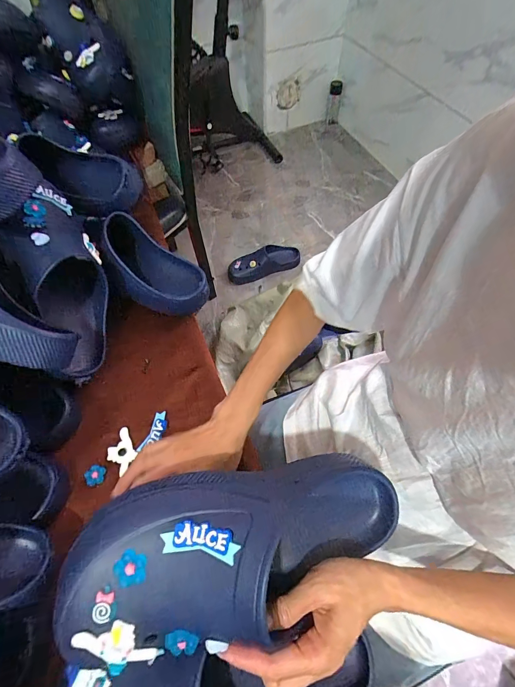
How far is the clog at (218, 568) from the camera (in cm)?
28.7
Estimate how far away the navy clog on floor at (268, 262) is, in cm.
135.6
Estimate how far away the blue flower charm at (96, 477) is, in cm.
42.9
